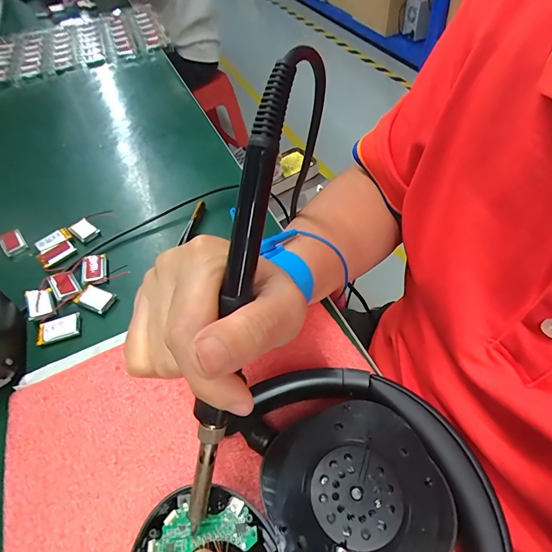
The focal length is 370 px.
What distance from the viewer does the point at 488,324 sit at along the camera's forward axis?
0.738 ft

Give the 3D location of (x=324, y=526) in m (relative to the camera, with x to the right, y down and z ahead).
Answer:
(0.021, 0.109, 0.160)

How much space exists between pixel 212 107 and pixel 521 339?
1.386 metres

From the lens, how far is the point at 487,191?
0.212 metres

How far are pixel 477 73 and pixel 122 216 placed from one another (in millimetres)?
319

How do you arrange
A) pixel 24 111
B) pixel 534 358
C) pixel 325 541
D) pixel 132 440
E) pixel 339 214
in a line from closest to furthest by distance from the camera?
pixel 325 541 < pixel 534 358 < pixel 132 440 < pixel 339 214 < pixel 24 111

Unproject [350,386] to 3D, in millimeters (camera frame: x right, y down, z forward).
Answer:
(44, 65, 214)

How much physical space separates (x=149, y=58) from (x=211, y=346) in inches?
29.49

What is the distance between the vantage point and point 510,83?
0.191 metres

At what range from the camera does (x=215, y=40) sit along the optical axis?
1.261 metres

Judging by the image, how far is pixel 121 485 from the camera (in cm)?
21.3

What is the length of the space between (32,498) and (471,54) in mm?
356

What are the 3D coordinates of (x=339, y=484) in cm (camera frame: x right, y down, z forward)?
(2.9, 9.6, 16.9)

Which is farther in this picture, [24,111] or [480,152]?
[24,111]

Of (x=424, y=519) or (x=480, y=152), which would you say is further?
(x=480, y=152)

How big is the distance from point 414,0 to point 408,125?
228.7cm

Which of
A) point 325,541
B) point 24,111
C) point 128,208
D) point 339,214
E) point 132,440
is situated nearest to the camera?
point 325,541

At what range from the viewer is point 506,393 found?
22.1 centimetres

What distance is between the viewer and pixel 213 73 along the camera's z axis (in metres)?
1.314

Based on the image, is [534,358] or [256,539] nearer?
[256,539]

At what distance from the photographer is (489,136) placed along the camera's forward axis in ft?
0.670

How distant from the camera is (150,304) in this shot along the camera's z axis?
6.58 inches
